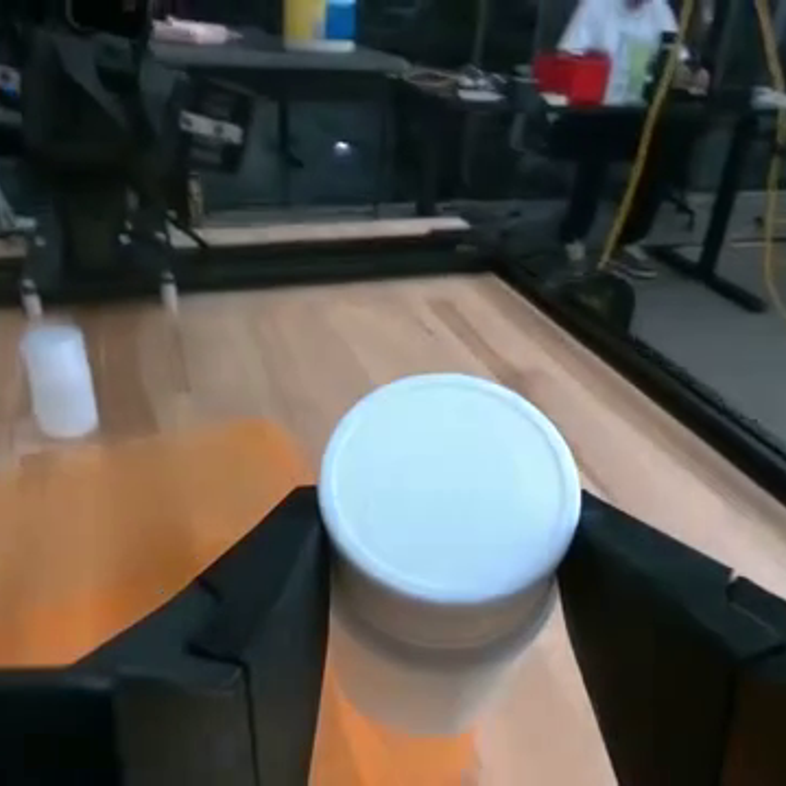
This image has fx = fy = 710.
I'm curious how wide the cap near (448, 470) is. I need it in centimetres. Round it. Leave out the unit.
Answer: 3
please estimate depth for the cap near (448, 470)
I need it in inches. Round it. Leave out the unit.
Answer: 4
